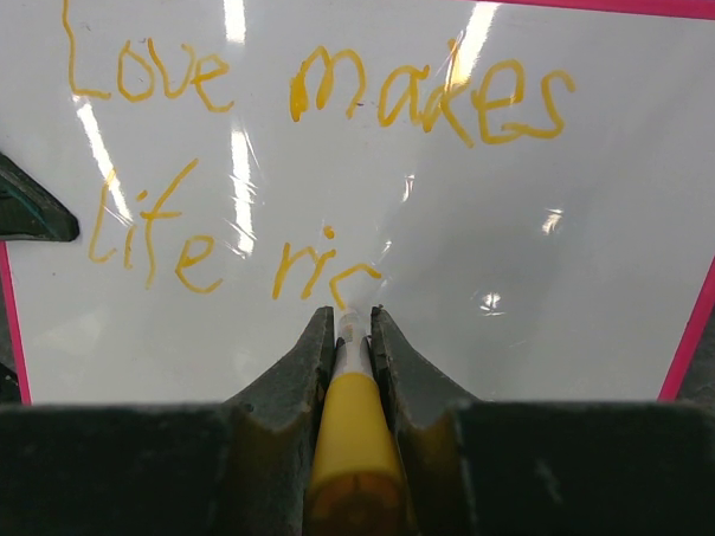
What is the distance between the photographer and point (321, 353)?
107 millimetres

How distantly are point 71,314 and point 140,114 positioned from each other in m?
0.12

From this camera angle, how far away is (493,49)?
0.17 m

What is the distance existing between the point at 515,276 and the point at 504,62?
8.6cm

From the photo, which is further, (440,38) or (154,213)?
(154,213)

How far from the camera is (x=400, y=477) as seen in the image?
0.201 feet

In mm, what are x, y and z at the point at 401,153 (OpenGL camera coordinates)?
(19, 48, -194)

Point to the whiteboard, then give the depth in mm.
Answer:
(552, 265), 193 mm

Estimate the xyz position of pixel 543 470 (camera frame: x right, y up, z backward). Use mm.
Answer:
(13, -14, -32)

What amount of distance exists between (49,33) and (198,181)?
0.10 meters

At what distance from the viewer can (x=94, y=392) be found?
276 millimetres

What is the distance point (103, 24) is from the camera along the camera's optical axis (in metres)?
0.21

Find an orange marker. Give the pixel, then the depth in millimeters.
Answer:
(353, 430), 75 millimeters

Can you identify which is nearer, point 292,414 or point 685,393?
point 292,414

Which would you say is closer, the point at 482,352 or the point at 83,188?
the point at 482,352

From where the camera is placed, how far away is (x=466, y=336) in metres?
0.21

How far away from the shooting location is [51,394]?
285mm

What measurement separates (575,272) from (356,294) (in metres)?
0.10

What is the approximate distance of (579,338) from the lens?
0.656ft
